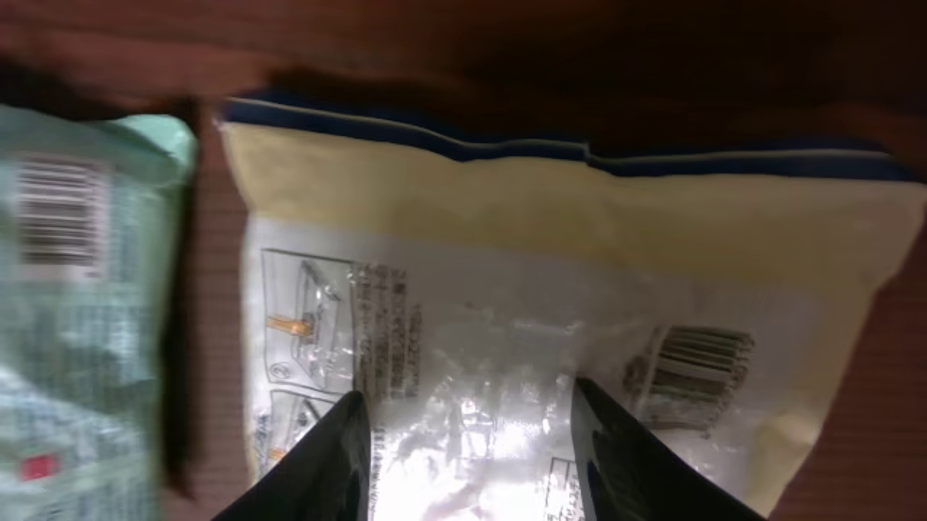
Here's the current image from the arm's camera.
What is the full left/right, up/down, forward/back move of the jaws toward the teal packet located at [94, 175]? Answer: Left by 82 mm / up by 45 mm / forward by 30 mm.
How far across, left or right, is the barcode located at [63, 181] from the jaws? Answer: Left by 87 mm.
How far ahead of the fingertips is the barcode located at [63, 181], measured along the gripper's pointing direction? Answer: 28 mm.
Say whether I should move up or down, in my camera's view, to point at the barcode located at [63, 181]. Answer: Up.
